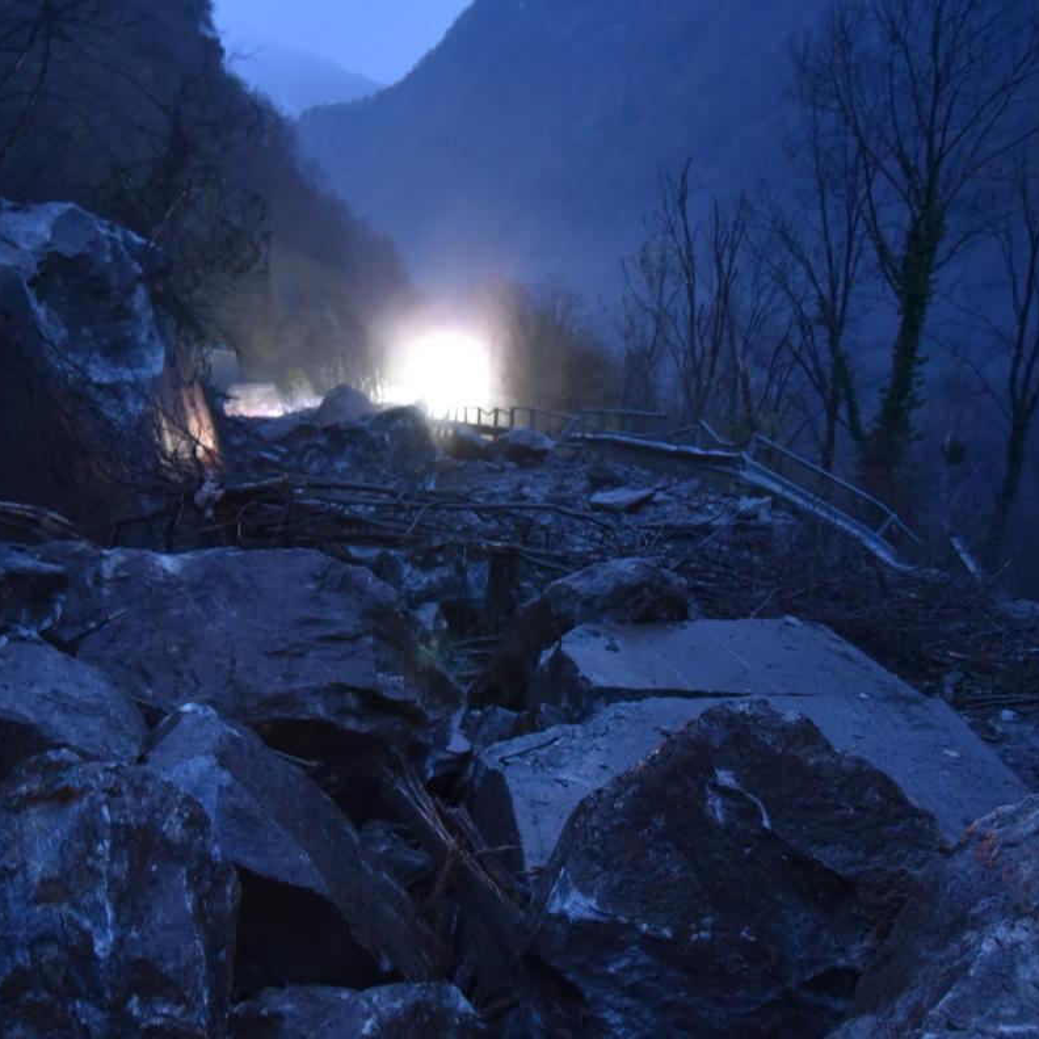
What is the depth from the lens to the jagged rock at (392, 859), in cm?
248.0
